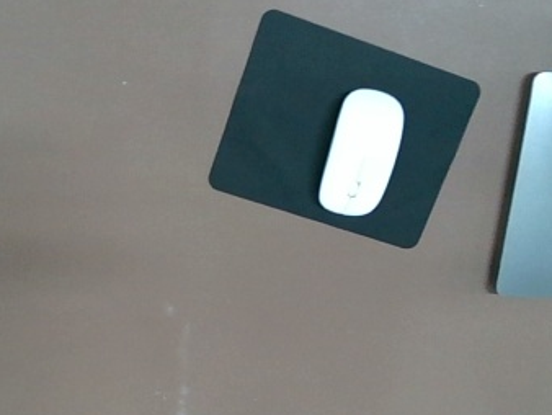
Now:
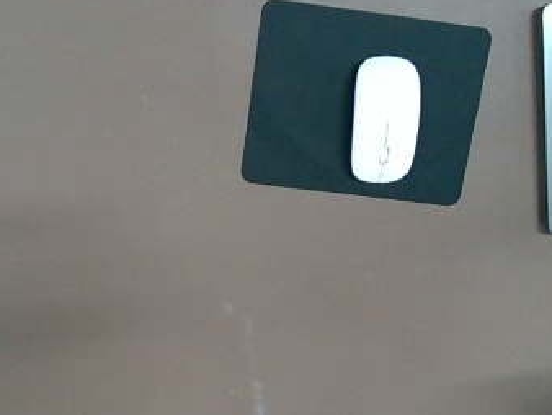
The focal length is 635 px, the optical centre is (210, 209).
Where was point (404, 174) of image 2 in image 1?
[369, 210]
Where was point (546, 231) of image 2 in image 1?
[492, 290]
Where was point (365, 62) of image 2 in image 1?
[353, 92]
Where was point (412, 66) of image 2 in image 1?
[399, 105]
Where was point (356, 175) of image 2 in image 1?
[322, 203]
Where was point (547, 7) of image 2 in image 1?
[539, 74]
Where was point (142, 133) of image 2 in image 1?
[116, 118]
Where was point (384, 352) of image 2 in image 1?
[314, 379]
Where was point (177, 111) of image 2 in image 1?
[155, 103]
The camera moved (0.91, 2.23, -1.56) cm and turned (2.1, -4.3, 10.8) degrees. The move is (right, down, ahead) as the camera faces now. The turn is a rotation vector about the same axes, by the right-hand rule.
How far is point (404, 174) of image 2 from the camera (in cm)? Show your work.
Same point in image 1: (369, 210)
Lens distortion: small
Without the rotation = (369, 210) rotated by (-2.1, 4.3, -10.8) degrees = (420, 198)
Disparity in y = 198 - 174 = 24 px
Pixels from centre = 198 - 209 = -11 px
Depth = (focal length * move down - pixels from centre * move ahead) / disparity = (635 * 2.23 - (-11) * (-1.56)) / 24 = (1416.05 - 17.16) / 24 = 1398.89 / 24 = 58.3 cm
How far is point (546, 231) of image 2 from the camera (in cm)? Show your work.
Same point in image 1: (492, 290)
Lens distortion: small
Without the rotation = (492, 290) rotated by (-2.1, 4.3, -10.8) degrees = (565, 256)
Disparity in y = 256 - 231 = 25 px
Pixels from centre = 256 - 209 = 47 px
Depth = (focal length * move down - pixels from centre * move ahead) / disparity = (635 * 2.23 - 47 * (-1.56)) / 25 = (1416.05 - (-73.32)) / 25 = 1489.37 / 25 = 59.6 cm
